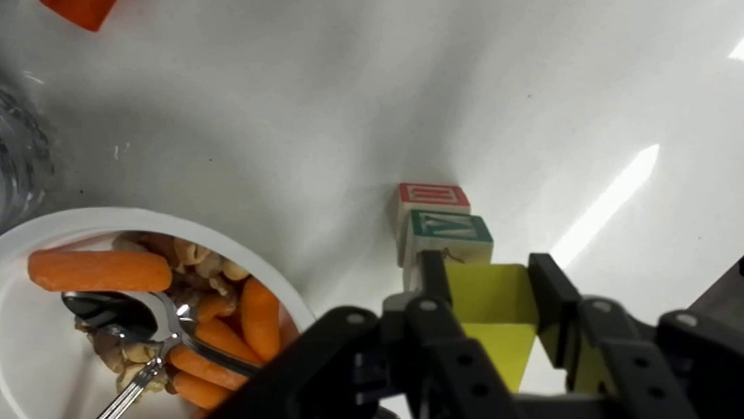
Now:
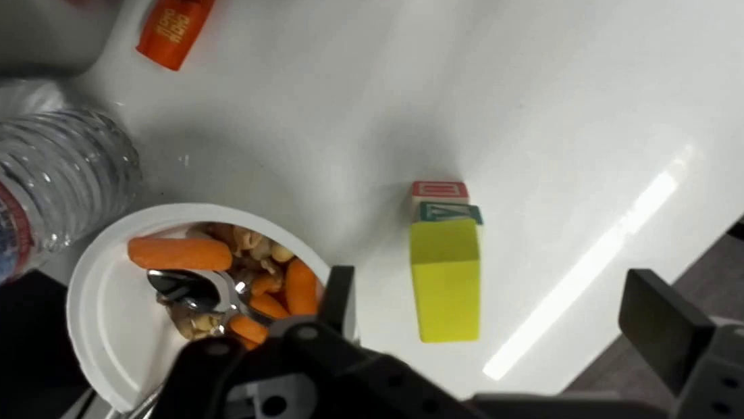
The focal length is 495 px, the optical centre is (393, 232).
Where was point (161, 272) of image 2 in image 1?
[76, 293]
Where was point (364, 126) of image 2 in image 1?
[341, 114]
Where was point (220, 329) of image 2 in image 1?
[158, 362]
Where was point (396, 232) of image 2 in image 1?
[379, 243]
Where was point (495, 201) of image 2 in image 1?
[497, 209]
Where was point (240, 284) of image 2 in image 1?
[183, 308]
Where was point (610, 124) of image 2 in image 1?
[634, 120]
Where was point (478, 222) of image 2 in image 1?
[485, 238]
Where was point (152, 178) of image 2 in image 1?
[68, 171]
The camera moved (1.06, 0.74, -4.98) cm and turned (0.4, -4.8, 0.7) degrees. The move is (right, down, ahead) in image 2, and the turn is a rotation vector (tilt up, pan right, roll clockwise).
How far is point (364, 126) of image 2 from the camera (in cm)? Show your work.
Same point in image 1: (341, 114)
Lens distortion: small
With the camera's turn undone = (341, 114) rotated by (-0.4, 4.8, -0.7) degrees = (381, 119)
Shift in x = 381 - 364 = 17 px
Pixels from centre = 381 - 393 = -12 px
Depth = (focal length * move right - pixels from centre * move ahead) / shift = (495 * 1.06 - (-12) * (-4.98)) / 17 = (524.7 - 59.76) / 17 = 464.94 / 17 = 27.3 cm
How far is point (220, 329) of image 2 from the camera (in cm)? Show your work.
Same point in image 1: (158, 362)
Lens distortion: small
With the camera's turn undone = (158, 362) rotated by (-0.4, 4.8, -0.7) degrees = (208, 364)
Shift in y = 364 - 329 = 35 px
Pixels from centre = 364 - 232 = 132 px
Depth = (focal length * move down - pixels from centre * move ahead) / shift = (495 * 0.74 - 132 * (-4.98)) / 35 = (366.3 - (-657.36)) / 35 = 1023.66 / 35 = 29.2 cm
